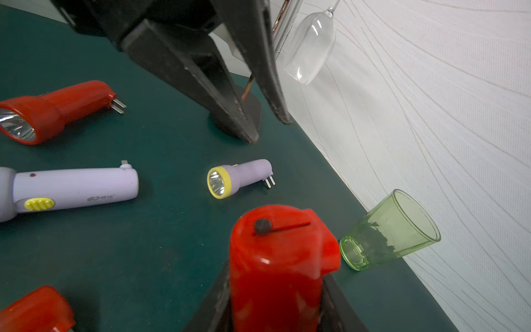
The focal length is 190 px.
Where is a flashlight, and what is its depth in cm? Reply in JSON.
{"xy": [227, 178], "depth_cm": 27.2}
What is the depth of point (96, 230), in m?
0.196
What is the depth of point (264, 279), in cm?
6.5
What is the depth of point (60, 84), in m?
0.289
